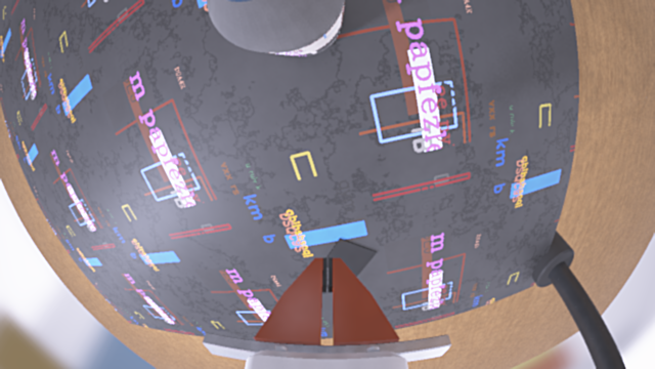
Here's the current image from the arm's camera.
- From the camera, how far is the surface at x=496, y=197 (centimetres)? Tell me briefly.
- Looking through the camera, the surface at x=496, y=197 is about 23.3 cm away.
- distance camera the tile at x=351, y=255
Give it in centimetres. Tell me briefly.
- The range from the camera to the tile at x=351, y=255 is 27.3 cm.
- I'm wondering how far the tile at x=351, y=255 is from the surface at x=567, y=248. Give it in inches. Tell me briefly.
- The distance of the surface at x=567, y=248 from the tile at x=351, y=255 is about 14.2 in.
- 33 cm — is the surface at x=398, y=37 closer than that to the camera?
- Yes
